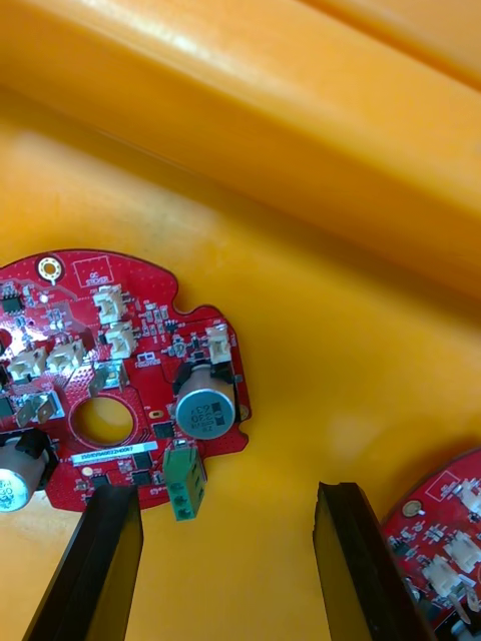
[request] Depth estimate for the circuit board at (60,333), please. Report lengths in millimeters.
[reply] Close to 111 mm.
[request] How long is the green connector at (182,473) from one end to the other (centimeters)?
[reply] 2.1 cm, roughly.
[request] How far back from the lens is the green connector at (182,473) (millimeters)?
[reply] Close to 118 mm.
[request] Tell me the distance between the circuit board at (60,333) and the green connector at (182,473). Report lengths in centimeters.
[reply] 5.5 cm
